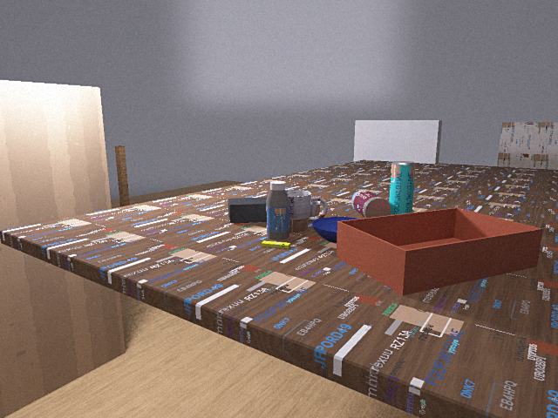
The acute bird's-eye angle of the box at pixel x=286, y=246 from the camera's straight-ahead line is 75 deg.
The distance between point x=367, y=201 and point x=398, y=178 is 9.0 centimeters.
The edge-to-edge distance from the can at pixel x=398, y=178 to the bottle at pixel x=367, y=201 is 1.4 centimeters.
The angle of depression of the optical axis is 13 deg.
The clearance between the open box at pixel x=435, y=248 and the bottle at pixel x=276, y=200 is 13.2 centimeters.
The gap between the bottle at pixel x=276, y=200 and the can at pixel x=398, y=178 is 27.5 centimeters.
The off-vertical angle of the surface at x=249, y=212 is 0 deg.
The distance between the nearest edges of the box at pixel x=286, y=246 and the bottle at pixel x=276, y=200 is 3.2 centimeters.
